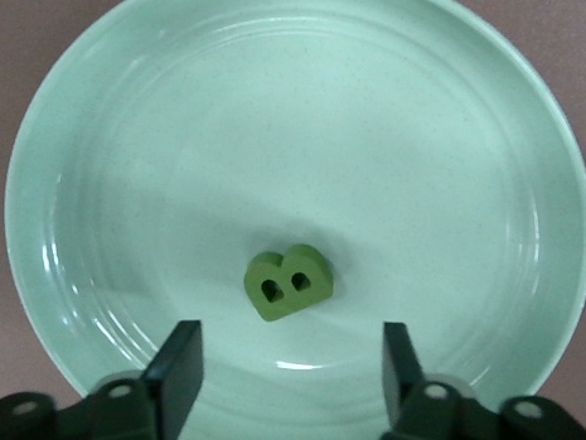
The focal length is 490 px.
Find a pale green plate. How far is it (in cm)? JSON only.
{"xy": [265, 102], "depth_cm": 16.9}
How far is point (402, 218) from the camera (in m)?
0.180
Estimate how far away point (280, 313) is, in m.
0.185
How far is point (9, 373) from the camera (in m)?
0.219
